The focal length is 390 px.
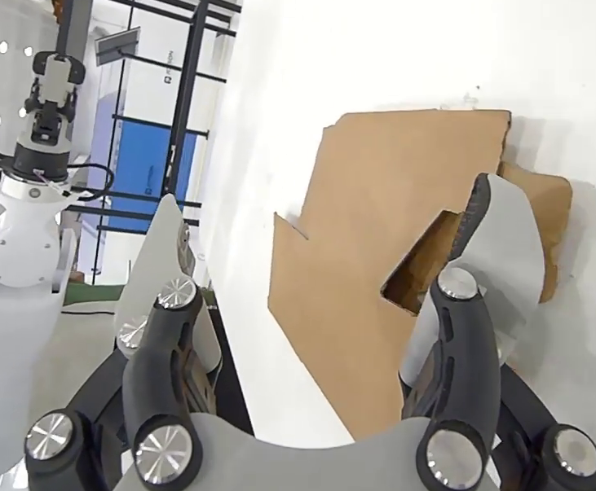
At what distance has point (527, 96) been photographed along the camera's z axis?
12.2cm

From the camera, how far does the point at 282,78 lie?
0.392 m

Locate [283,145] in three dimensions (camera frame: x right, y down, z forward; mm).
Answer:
(-20, -94, 372)

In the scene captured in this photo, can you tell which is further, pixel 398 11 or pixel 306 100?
pixel 306 100

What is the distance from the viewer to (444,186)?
0.147 m

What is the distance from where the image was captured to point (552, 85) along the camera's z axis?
0.370 feet

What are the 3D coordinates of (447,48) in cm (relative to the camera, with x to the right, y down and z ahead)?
(6.5, -8.8, 16.1)

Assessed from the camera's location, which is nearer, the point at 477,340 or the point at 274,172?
the point at 477,340

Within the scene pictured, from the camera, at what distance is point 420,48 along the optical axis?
0.587 ft

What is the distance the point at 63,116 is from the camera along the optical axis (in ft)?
1.418

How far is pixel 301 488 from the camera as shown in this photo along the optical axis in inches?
2.36

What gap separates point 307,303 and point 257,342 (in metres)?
0.147

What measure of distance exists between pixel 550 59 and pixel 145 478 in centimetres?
14.7

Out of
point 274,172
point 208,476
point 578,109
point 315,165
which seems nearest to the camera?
point 208,476

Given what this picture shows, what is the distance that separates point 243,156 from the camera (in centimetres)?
51.8

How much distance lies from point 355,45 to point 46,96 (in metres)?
0.352

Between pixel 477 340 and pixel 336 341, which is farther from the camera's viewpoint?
pixel 336 341

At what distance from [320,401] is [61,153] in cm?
39.9

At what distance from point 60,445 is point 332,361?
15.5 cm

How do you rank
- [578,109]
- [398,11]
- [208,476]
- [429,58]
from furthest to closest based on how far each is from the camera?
[398,11], [429,58], [578,109], [208,476]

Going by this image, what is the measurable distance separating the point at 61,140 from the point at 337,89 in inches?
13.52

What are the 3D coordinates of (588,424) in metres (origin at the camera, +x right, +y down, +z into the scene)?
(0.076, 0.048, 0.101)

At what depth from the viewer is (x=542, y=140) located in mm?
116
